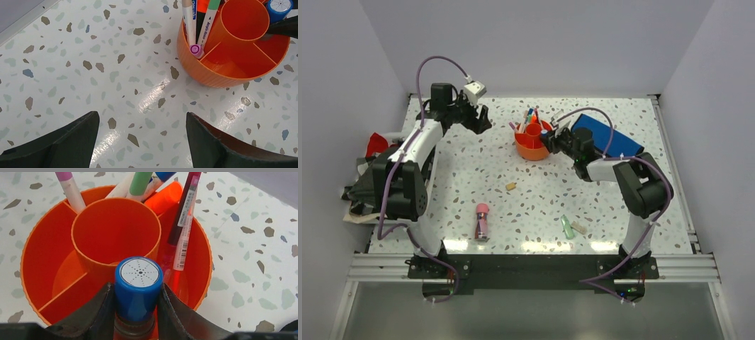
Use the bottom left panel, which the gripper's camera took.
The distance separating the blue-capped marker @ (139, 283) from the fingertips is 3.7 centimetres.
